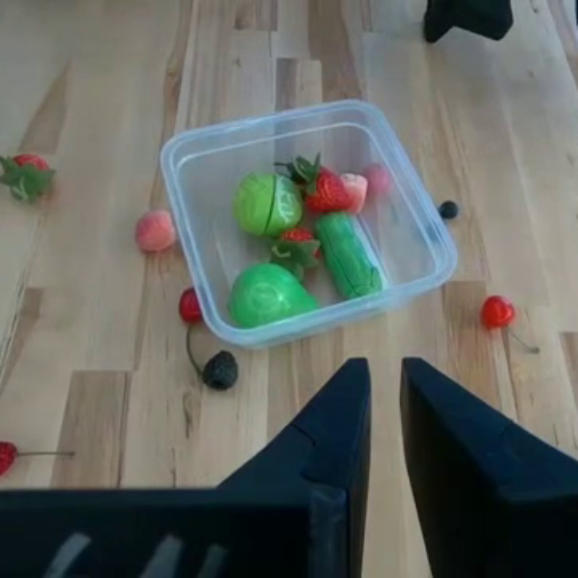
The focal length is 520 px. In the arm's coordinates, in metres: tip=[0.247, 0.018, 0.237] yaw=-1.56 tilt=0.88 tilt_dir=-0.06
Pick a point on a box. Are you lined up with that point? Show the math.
Box: at (305, 217)
Where the gripper would land, going straight down: (320, 517)
Error right in the image ≈ -0.018 m
Error up in the image ≈ 0.220 m
Image right, in the arm's axes = (cos(yaw), sin(yaw)) = (cos(-1.56), sin(-1.56)) = (0.011, -1.000)
Image up, in the arm's axes = (-sin(yaw), cos(yaw)) = (1.000, 0.011)
Move = error right × image right + error up × image up = -0.018 × (0.011, -1.000) + 0.220 × (1.000, 0.011) = (0.220, 0.020) m
New position = tip + move = (0.247, 0.018) + (0.220, 0.020) = (0.467, 0.038) m
Length of the move = √(0.220² + 0.020²) = 0.221 m
Lined up (within 0.02 m)? 0.221 ≥ 0.02, so no
